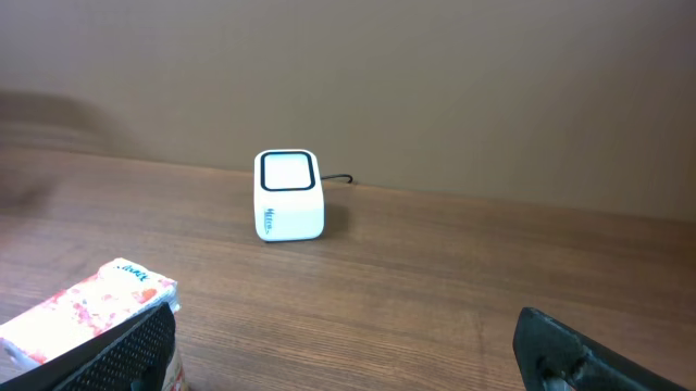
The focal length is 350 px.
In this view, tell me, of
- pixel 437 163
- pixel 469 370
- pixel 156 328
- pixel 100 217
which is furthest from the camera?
pixel 437 163

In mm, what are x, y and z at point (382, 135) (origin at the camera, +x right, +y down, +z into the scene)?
(64, -100, 597)

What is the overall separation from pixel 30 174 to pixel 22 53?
0.789ft

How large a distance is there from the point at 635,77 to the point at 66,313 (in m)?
0.669

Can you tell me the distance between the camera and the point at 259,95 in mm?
611

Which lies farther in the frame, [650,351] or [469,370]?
[650,351]

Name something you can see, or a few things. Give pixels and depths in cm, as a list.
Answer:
- scanner (289, 194): 45.2 cm

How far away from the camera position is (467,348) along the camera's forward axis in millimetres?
318

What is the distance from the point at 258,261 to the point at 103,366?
36.4cm

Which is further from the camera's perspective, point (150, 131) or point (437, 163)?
point (150, 131)

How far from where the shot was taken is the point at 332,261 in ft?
1.416

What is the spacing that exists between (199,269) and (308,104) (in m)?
0.326

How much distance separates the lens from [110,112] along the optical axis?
0.688m

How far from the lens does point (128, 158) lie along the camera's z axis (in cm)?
72.3

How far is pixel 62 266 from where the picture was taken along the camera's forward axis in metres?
0.402

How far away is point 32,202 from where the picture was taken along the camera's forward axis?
54.0 centimetres

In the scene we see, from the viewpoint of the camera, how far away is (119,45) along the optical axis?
623 mm

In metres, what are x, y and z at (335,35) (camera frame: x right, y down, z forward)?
(-0.014, -0.246, 0.543)
